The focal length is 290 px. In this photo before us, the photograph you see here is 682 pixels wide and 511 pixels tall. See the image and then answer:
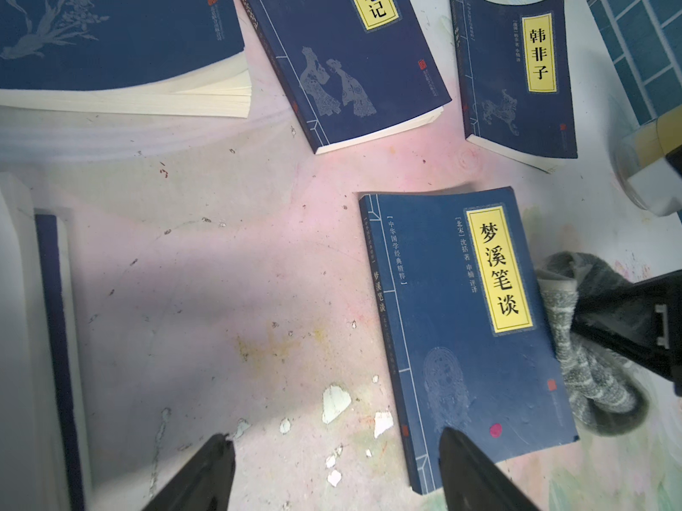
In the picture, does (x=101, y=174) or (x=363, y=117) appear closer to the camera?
(x=101, y=174)

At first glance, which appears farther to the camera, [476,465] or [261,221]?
[261,221]

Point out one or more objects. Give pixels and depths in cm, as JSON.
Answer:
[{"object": "grey cloth", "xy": [592, 375], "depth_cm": 21.4}]

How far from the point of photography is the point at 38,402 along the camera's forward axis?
10.0cm

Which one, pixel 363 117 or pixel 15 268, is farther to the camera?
pixel 363 117

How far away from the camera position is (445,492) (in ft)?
0.276

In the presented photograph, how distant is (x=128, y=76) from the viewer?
151 mm

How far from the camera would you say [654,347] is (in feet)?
0.621

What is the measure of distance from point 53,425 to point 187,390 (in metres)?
0.048

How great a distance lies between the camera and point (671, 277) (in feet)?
0.613

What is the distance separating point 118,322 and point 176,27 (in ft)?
0.485

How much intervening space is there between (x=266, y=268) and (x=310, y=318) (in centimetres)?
3.9

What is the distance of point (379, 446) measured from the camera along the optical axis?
0.558 ft

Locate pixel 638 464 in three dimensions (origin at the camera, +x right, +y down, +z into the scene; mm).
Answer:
(284, 187, 266)

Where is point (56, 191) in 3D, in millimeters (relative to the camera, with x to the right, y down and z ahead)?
(-140, -30, 141)

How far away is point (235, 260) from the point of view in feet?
0.544

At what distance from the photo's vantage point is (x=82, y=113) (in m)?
0.155

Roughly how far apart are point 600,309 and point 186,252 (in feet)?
0.940
